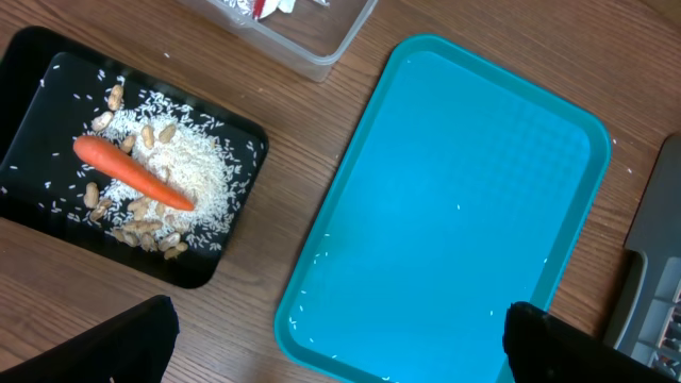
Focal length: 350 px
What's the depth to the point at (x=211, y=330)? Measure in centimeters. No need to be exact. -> ~40 centimeters
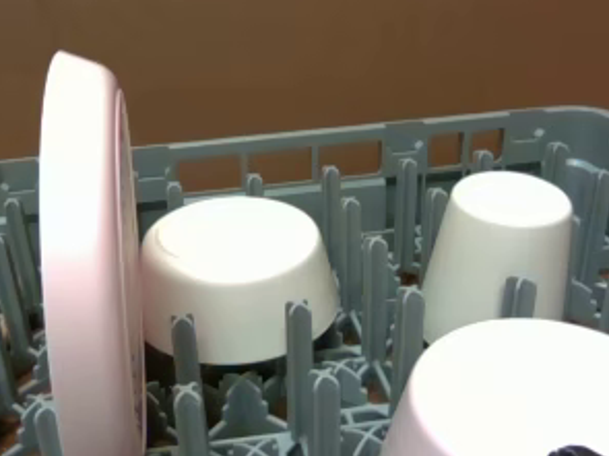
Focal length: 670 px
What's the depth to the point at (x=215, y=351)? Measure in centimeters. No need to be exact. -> ~33 centimeters
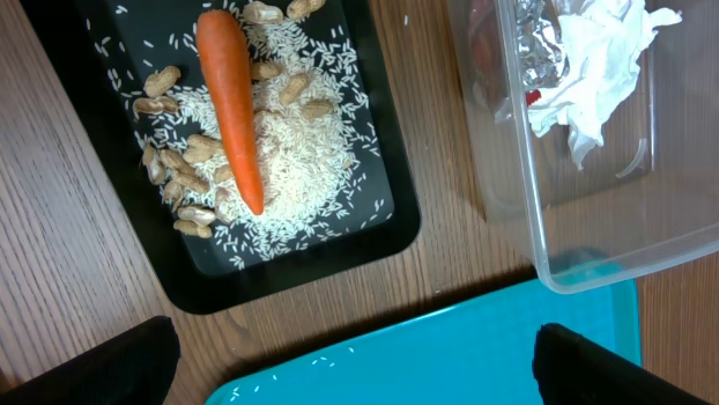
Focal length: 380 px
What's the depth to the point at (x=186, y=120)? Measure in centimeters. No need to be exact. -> ~26 centimeters
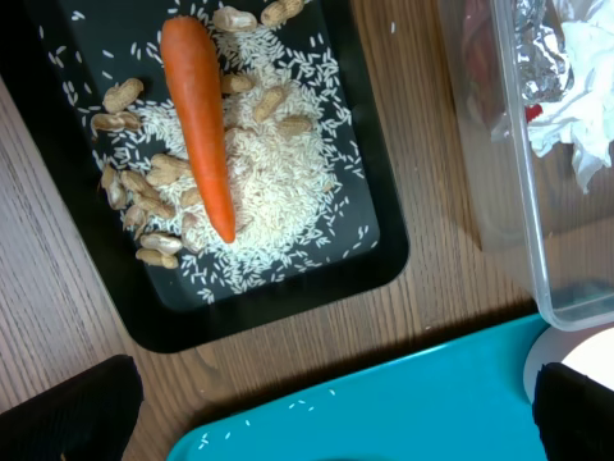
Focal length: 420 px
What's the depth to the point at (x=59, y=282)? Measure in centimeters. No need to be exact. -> ~30 centimeters
